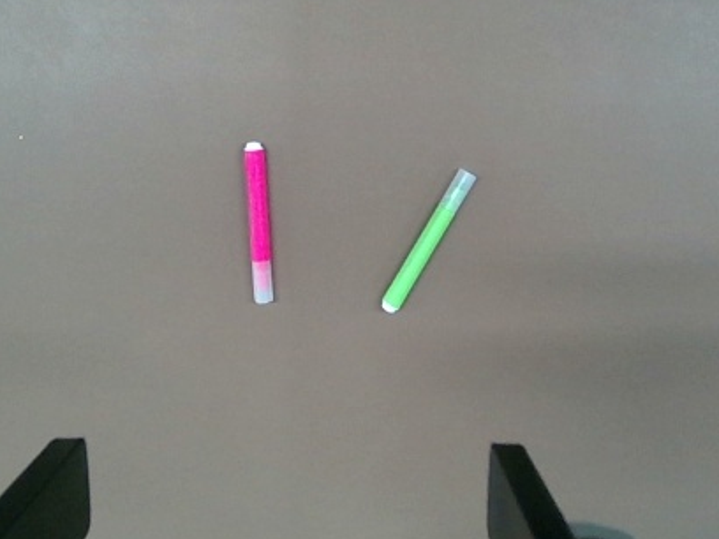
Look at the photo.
gripper tip distance to the light green pen seen at (444, 214): 40.5 cm
the pink pen seen at (252, 152) left-right relation to gripper: left
the pink pen seen at (252, 152) depth along approach from the fingertips: 39.4 cm
